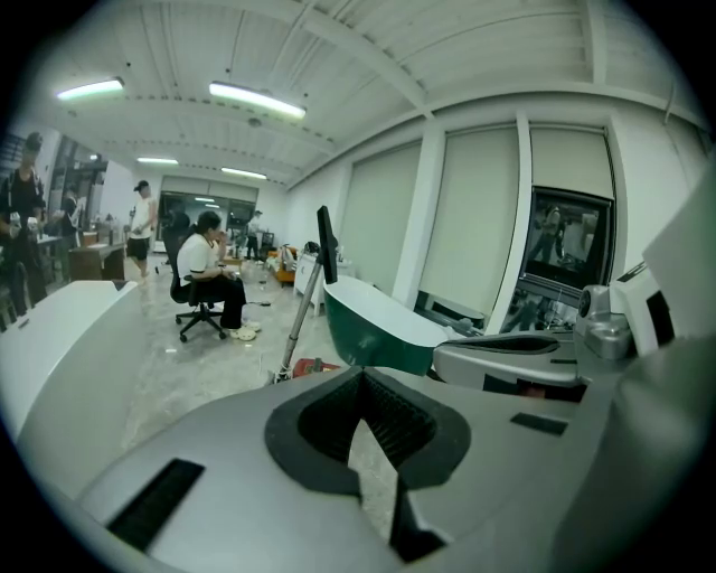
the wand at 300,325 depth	64 centimeters
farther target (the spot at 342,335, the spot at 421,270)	the spot at 421,270
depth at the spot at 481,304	128 centimeters
